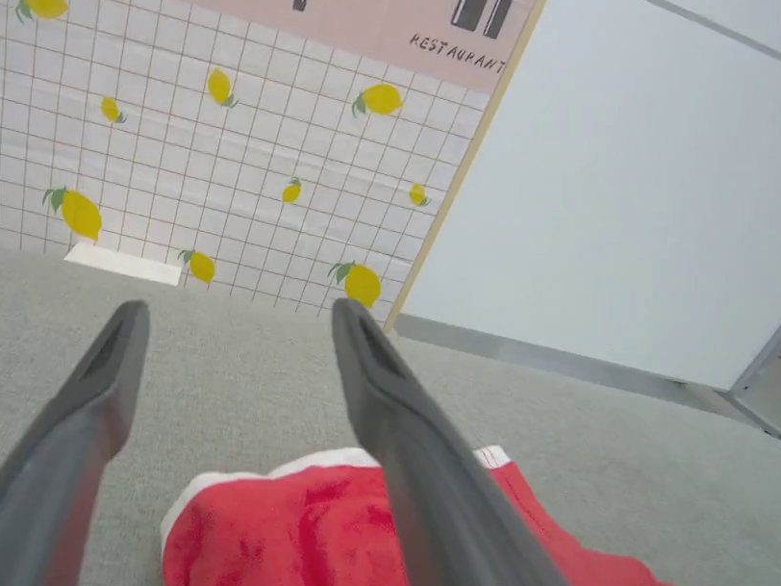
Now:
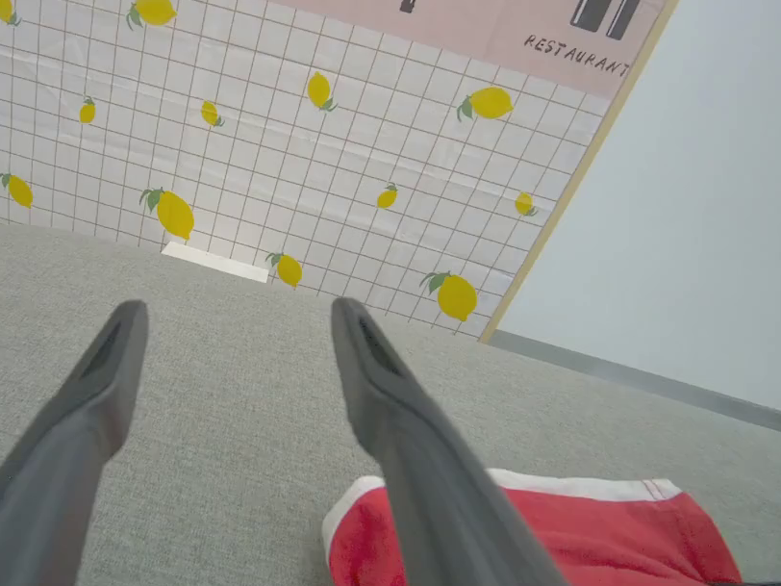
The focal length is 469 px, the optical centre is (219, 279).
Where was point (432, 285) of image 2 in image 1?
[339, 275]
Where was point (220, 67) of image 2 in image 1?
[118, 63]
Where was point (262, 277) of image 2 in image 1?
[175, 275]
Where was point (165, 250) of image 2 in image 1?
[73, 251]
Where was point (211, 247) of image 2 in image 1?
[121, 247]
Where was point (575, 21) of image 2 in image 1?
[455, 21]
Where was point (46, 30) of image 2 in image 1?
out of view
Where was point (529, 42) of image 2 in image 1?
[414, 41]
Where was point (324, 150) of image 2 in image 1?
[229, 146]
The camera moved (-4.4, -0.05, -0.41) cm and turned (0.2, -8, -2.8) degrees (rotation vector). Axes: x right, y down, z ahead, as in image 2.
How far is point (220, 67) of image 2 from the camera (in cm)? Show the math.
Match in image 1: (118, 63)
Lens distortion: small
Corrected for the turn = (118, 63) rotated by (-0.2, 8, 2.8) degrees = (195, 66)
Parallax in x = 195 - 220 = -25 px
Pixels from centre = 195 - 219 = -24 px
Depth = (focal length * move right - pixels from centre * move ahead) / parallax = (469 * (-4.4) - (-24) * (-0.41)) / (-25) = (-2063.6 - 9.84) / (-25) = -2073.44 / (-25) = 82.9 cm
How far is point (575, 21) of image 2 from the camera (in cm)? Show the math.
Match in image 1: (455, 21)
Lens distortion: too large to triangulate
Estimated depth ~ 69.8 cm
